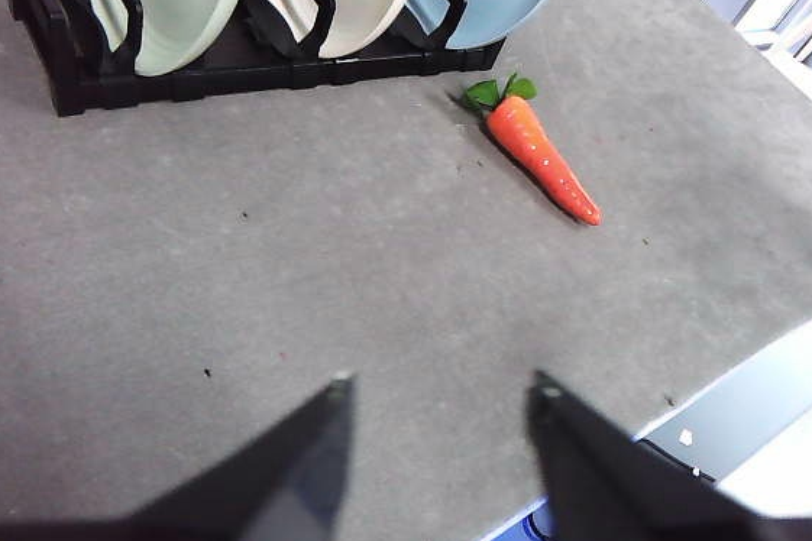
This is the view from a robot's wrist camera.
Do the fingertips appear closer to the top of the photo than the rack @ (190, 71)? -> No.
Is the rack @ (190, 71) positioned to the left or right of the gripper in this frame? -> Going by the photo, left.
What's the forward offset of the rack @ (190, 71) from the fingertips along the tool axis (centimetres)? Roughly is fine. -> 39 centimetres forward.
